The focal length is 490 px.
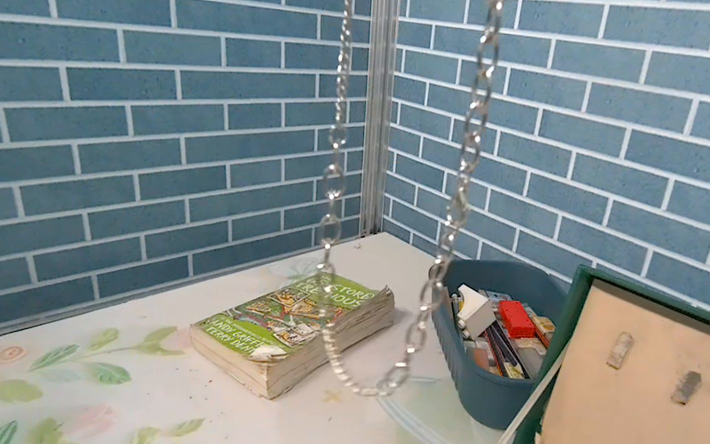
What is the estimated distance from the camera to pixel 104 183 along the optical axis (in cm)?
66.4

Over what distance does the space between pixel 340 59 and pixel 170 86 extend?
0.264 metres

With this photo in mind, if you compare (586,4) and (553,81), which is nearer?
(586,4)

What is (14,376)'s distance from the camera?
506 mm

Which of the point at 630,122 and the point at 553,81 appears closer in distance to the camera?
the point at 630,122

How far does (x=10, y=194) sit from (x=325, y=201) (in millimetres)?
448

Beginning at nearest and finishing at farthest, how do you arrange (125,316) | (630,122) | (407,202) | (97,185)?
(630,122)
(125,316)
(97,185)
(407,202)

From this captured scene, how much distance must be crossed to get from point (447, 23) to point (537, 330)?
0.455 meters

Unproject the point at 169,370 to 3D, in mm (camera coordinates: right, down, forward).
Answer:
(-187, 145, 522)

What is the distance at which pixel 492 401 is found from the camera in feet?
1.452

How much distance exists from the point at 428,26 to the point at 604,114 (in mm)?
324

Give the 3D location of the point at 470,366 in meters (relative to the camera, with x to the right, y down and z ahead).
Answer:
(0.111, 0.127, 0.446)

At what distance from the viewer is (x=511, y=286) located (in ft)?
2.135

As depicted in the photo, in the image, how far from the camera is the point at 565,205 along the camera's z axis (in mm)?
643

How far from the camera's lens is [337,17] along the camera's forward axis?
806 millimetres

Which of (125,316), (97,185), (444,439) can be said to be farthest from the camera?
(97,185)

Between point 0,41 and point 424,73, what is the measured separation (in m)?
0.546

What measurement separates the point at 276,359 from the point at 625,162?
458mm

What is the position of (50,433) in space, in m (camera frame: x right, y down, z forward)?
(-0.256, 0.169, 0.440)

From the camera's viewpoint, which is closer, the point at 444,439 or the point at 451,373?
the point at 444,439

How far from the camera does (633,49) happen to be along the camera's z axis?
0.546 meters

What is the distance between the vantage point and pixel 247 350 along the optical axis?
499 millimetres

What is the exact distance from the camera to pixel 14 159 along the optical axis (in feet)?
1.965
